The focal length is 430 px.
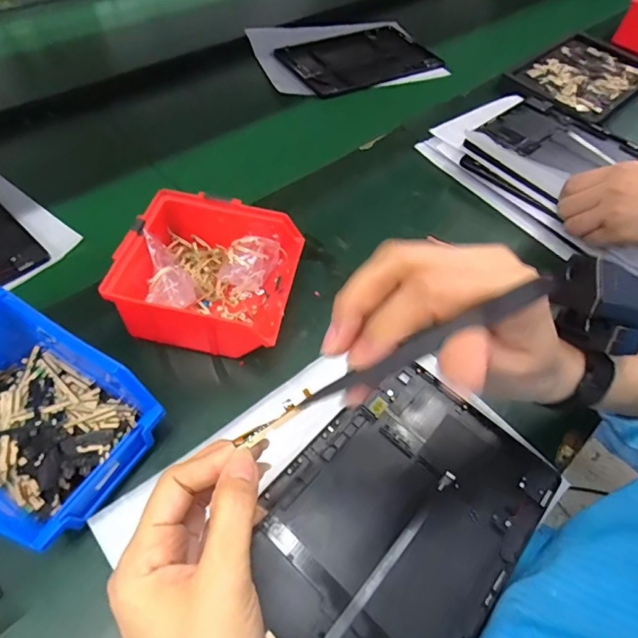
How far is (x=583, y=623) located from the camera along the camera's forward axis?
8.05 inches

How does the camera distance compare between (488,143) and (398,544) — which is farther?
(488,143)

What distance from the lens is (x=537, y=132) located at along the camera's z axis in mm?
541

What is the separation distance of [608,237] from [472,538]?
0.311 meters

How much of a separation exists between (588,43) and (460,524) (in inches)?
32.20

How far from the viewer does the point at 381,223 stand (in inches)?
18.50

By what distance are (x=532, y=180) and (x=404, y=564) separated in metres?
0.415

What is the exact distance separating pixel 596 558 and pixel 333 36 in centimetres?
78.3

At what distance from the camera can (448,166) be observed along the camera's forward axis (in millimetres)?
534

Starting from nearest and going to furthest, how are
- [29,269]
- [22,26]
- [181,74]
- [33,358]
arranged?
[33,358] < [29,269] < [181,74] < [22,26]

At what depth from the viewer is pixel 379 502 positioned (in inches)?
12.25

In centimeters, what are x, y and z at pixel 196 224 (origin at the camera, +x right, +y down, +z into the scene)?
(-11.3, -8.7, 40.2)

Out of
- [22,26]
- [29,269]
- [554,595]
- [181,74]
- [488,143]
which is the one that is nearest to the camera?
[554,595]

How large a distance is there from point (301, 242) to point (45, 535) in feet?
0.919

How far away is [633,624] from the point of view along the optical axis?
0.631 feet

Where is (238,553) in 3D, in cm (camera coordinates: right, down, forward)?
(-3.2, 9.3, 17.2)

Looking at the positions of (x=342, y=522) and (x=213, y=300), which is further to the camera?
(x=213, y=300)

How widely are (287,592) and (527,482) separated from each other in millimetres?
190

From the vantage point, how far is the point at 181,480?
0.661 ft

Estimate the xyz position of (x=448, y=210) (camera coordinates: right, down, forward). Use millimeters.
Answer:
(152, -128, 512)

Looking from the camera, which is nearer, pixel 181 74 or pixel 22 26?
pixel 181 74

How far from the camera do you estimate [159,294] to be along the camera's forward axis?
0.357 m

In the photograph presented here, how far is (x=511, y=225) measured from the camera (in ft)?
1.621
